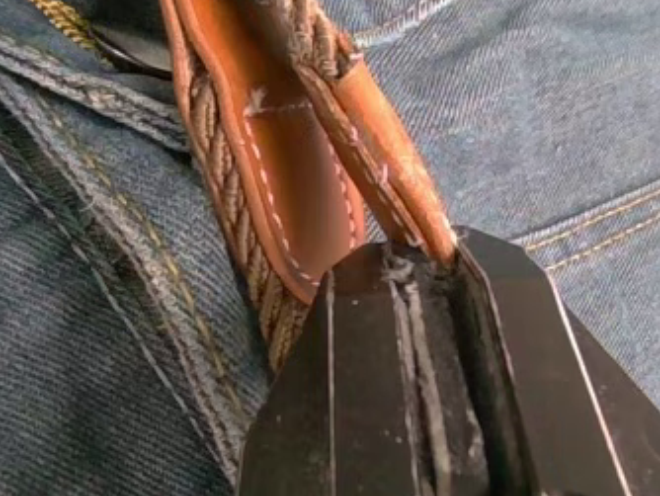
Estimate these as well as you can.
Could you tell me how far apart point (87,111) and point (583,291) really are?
121 mm
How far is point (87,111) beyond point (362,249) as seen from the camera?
36 mm
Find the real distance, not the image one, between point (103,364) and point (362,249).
58 mm
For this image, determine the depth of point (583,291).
184 mm
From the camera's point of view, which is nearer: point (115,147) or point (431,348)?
Point (431,348)
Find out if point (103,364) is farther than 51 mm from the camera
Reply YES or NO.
YES
